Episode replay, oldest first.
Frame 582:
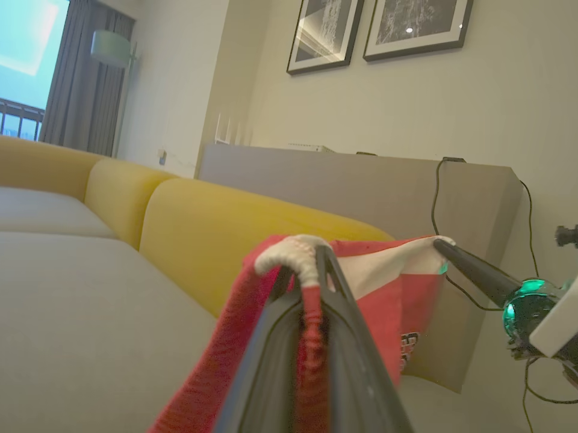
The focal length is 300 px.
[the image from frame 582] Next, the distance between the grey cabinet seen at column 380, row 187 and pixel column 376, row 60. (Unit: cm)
Roughly 68.1 centimeters.
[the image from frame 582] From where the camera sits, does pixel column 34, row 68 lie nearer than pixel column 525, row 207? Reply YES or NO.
NO
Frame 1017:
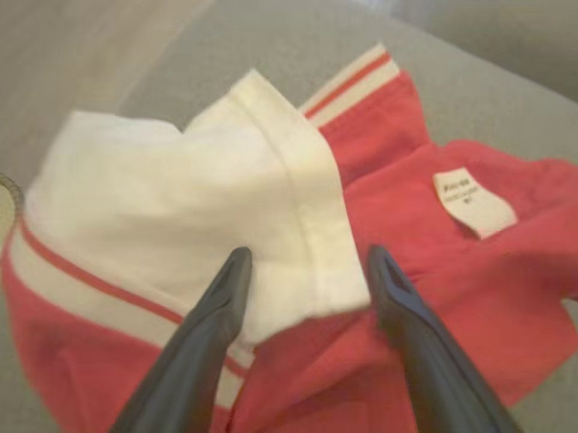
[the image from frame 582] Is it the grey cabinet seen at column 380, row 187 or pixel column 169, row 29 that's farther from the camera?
I think pixel column 169, row 29.
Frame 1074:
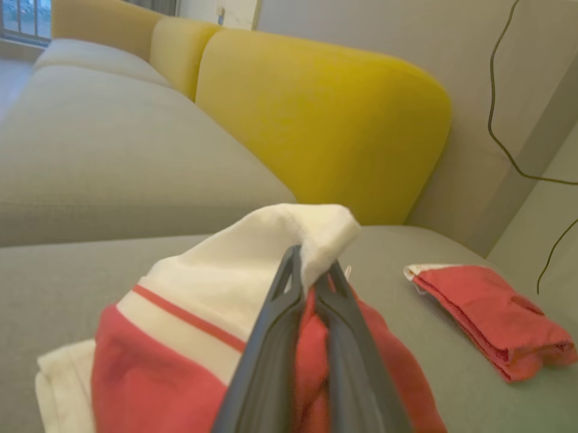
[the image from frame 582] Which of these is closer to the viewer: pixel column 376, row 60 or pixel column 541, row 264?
It looks like pixel column 541, row 264 is nearer.
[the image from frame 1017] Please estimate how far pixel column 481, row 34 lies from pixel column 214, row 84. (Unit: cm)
Roughly 39.0 centimeters in a straight line.
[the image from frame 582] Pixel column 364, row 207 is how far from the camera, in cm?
92.8 centimeters from the camera.
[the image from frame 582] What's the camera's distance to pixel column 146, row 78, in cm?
It's about 263.3 centimeters away.
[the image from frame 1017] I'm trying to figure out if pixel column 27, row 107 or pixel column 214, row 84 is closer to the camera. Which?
Closer: pixel column 214, row 84
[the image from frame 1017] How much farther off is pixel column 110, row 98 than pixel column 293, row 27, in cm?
39.8 centimeters, approximately.
